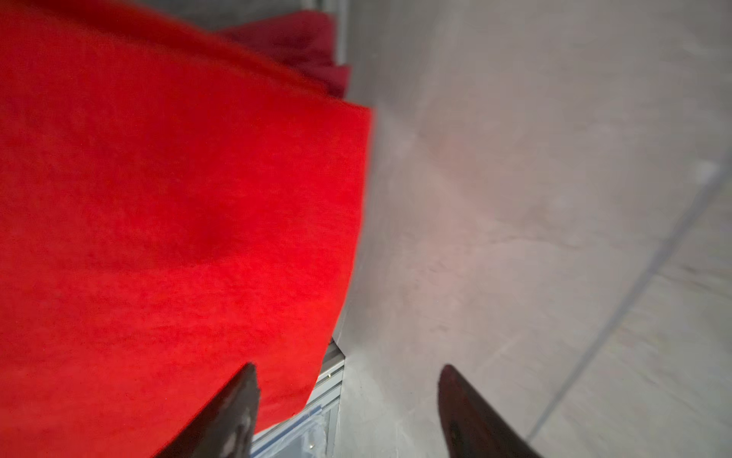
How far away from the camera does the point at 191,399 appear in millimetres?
157

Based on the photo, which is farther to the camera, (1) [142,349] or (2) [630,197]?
(1) [142,349]

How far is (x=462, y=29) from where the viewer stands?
0.137 metres

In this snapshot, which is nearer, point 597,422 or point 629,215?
point 629,215

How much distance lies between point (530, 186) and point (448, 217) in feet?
0.166

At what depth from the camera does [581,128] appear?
0.109 meters

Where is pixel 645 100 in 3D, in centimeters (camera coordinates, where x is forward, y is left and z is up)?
(9.4, -10.7, 4.4)

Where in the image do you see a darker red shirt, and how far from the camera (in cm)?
[301, 39], 14.9 cm

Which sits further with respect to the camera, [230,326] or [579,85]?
[230,326]

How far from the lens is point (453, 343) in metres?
0.190

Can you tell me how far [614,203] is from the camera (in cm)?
10.6

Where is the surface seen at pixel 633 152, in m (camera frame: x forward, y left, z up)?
(0.099, -0.109, 0.027)

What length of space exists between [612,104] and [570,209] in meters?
0.041

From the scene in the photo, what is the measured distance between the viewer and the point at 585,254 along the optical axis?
0.117m

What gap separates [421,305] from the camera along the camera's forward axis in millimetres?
206

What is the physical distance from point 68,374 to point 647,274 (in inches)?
9.49

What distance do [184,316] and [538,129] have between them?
19.4 cm

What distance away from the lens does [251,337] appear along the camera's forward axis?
161 mm
